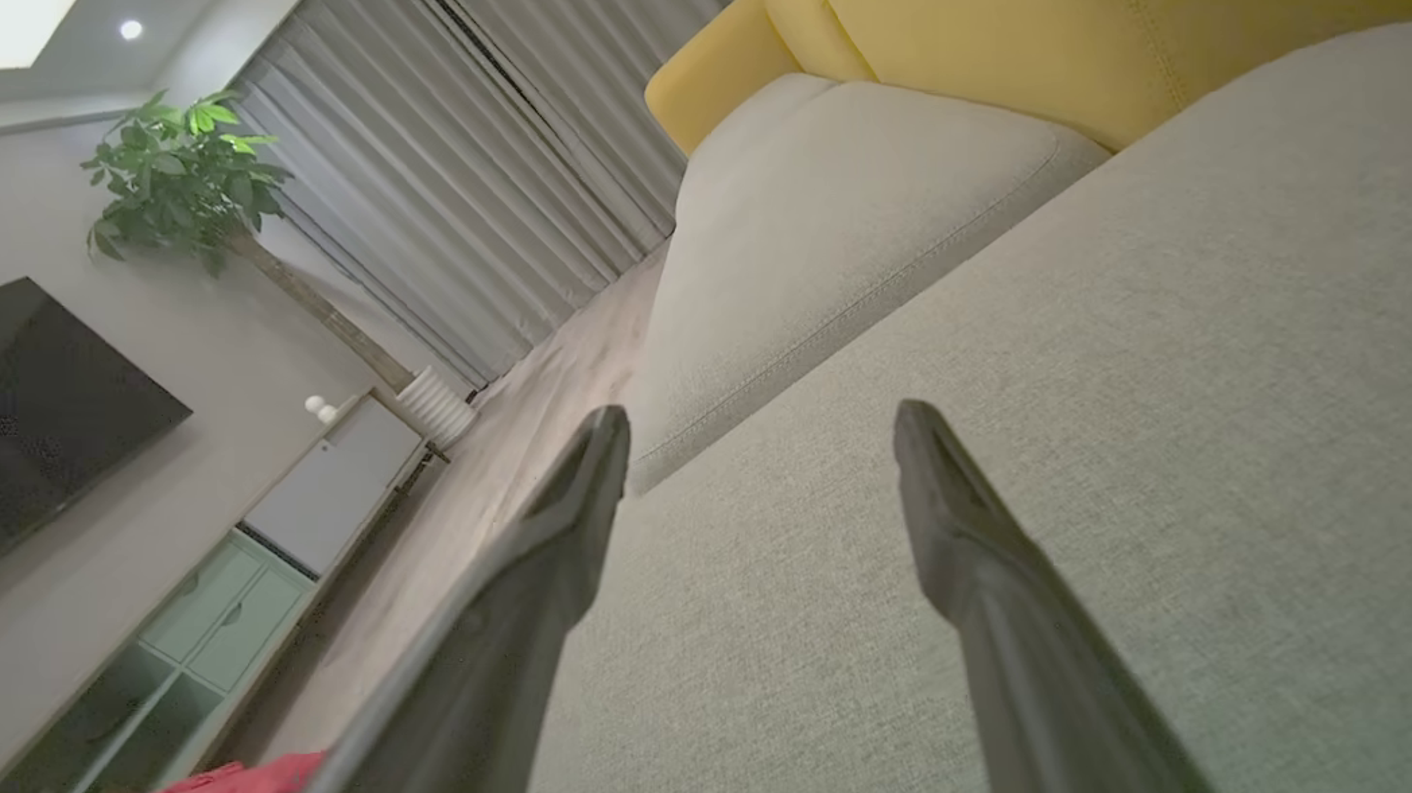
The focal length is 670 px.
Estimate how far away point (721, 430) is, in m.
0.636
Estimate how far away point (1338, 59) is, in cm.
35.0
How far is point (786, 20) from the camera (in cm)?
211.0
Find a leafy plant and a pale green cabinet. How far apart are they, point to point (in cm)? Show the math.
Leafy plant: pixel (179, 177), depth ≈ 263.6 cm
Pale green cabinet: pixel (241, 586), depth ≈ 199.2 cm
Offset across the image ≈ 164.4 cm
Depth offset = 263.6 − 199.2 = 64.4 cm
Distance = √(offset across the image² + depth offset²) = √(164.4² + 64.4²) = 176.6 cm
